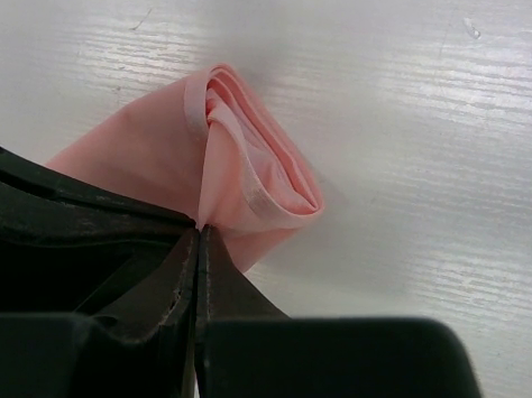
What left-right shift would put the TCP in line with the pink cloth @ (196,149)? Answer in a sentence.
Centering the tool tip on the pink cloth calls for a sideways translation of 0.2 cm left.

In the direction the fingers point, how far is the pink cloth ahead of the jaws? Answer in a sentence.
The gripper's remaining advance to be level with the pink cloth is 2.8 cm.

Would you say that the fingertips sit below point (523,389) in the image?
No.

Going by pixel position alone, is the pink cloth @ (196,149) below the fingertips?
No.

